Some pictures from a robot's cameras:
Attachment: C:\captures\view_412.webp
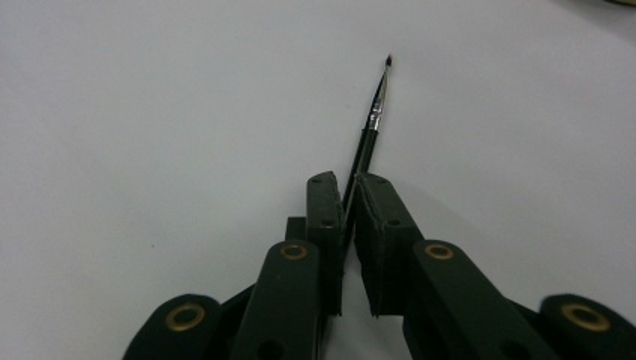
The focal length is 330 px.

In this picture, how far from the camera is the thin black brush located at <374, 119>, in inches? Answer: 4.9 inches
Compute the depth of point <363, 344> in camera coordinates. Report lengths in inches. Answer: 3.8 inches
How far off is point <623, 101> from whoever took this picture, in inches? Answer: 5.0 inches
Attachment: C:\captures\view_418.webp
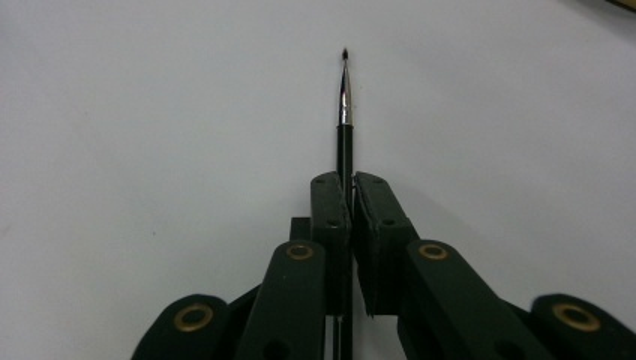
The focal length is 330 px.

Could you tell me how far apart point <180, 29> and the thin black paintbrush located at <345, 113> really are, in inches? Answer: 3.3 inches
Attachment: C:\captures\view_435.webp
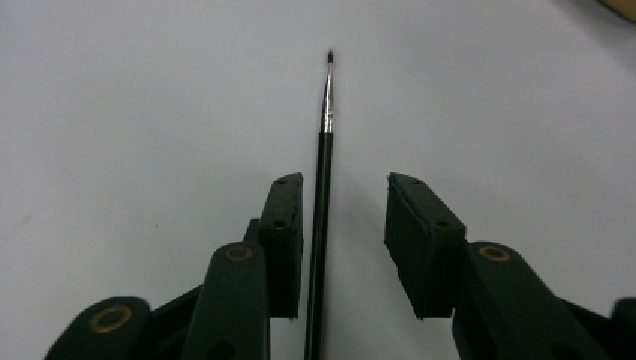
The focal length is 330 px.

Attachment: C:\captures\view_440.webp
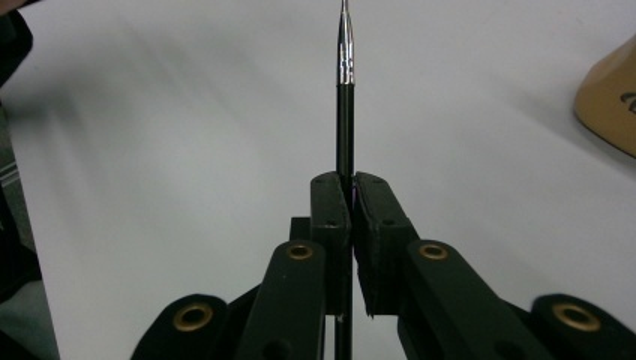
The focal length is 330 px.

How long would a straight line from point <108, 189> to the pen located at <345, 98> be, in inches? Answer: 7.9 inches
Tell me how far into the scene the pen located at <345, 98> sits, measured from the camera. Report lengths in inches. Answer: 3.4 inches
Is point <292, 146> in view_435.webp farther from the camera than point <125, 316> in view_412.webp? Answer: yes
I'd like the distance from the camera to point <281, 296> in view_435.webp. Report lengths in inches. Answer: 3.0 inches
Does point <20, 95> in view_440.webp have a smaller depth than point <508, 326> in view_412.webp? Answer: no
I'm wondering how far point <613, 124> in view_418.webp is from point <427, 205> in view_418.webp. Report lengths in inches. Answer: 3.1 inches
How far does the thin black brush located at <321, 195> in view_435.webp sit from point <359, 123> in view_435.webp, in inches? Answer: 1.3 inches
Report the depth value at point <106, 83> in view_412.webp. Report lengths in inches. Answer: 5.2 inches
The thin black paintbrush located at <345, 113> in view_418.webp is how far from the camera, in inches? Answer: 4.9 inches
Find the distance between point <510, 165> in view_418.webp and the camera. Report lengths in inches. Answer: 4.6 inches
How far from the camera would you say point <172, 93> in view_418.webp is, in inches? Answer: 5.2 inches
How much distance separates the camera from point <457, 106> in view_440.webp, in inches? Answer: 8.7 inches
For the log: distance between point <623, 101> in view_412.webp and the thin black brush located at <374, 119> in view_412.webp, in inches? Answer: 3.9 inches
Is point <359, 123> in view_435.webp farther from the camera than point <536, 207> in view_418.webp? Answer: yes
